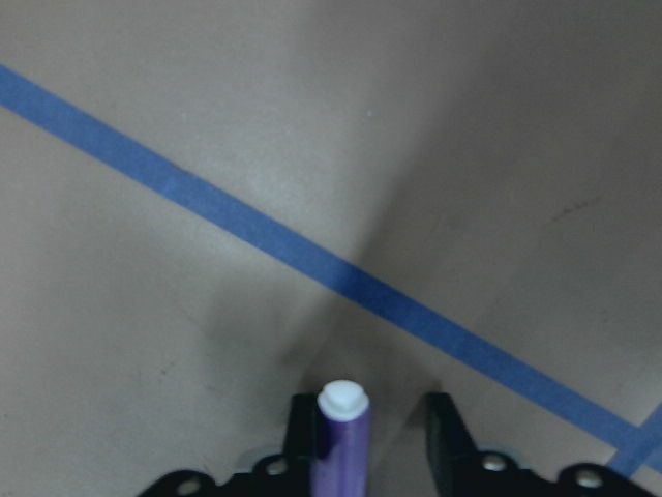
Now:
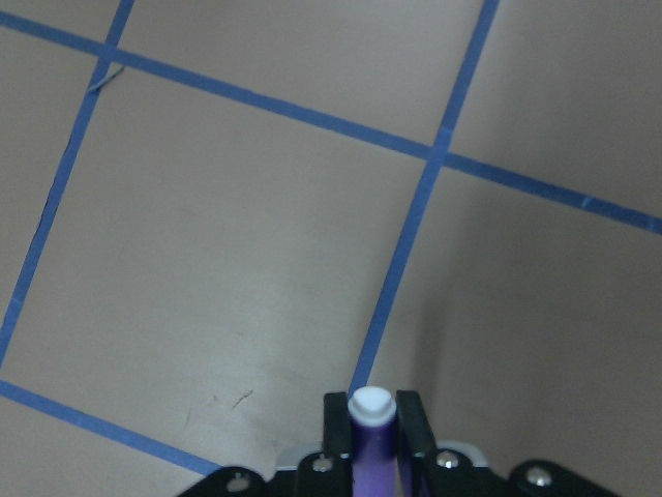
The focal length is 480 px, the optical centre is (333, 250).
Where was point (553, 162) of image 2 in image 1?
out of view
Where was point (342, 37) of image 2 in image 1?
out of view
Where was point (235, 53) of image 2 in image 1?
out of view
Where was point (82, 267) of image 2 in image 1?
out of view
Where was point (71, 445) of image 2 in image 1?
[141, 240]
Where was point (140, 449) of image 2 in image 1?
[301, 277]
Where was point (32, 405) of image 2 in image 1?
[43, 128]
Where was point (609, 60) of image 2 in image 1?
out of view
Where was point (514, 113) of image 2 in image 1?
out of view
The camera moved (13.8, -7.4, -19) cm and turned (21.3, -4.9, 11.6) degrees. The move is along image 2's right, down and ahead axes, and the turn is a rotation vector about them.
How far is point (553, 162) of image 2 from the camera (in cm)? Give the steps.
Match in image 1: out of view, so can't triangulate
Depth by eye ≈ 31.2 cm
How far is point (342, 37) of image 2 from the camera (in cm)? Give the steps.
Match in image 1: out of view, so can't triangulate
Depth by eye ≈ 32.7 cm
